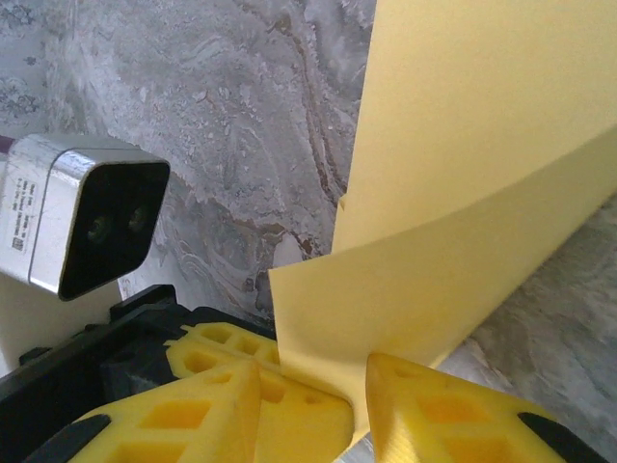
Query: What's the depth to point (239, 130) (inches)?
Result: approx. 6.7 inches
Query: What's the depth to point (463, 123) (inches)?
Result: approx. 3.7 inches
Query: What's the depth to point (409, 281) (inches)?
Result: approx. 3.4 inches
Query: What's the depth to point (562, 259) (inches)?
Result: approx. 3.2 inches
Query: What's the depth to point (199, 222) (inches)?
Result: approx. 8.1 inches
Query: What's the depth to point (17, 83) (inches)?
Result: approx. 20.1 inches
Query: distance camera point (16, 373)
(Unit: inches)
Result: approx. 4.0 inches
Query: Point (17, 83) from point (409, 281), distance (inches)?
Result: approx. 25.1 inches
